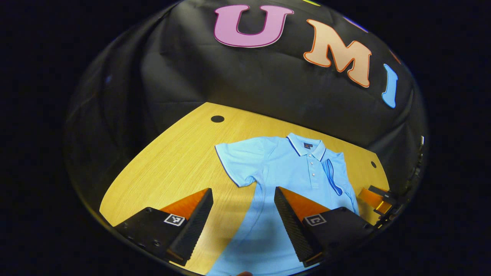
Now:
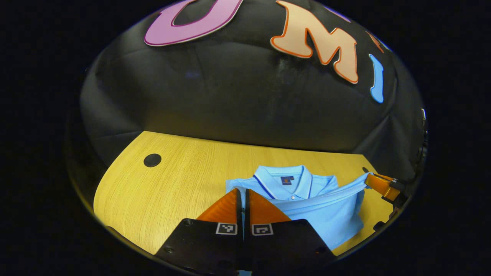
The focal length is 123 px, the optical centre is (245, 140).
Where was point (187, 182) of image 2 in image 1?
[243, 133]
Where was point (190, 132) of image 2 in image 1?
[244, 107]
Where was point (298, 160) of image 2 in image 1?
[318, 137]
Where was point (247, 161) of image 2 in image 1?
[282, 129]
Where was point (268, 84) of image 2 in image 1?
[301, 82]
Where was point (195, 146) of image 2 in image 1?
[248, 115]
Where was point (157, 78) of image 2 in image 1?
[226, 68]
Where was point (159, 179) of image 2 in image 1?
[224, 129]
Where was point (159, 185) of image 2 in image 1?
[223, 133]
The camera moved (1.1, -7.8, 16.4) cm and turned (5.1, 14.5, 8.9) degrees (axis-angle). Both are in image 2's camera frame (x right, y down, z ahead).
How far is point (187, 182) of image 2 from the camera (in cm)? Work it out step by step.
In image 1: (243, 133)
Lens distortion: too large to triangulate
Depth by eye ≈ 21.2 cm
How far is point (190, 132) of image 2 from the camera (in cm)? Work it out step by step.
In image 1: (244, 107)
Lens distortion: too large to triangulate
Depth by eye ≈ 33.2 cm
